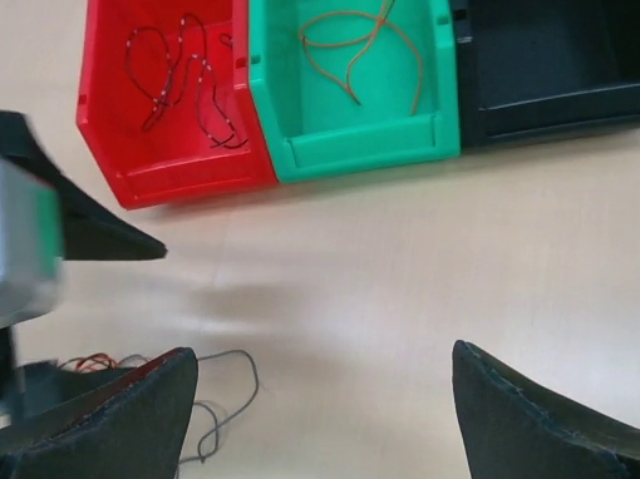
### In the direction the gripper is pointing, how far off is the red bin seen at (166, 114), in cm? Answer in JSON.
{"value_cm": 28.2}

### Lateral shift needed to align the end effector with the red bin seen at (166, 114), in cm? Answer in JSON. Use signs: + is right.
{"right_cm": -13.2}

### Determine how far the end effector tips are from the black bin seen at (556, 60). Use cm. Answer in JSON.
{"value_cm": 30.3}

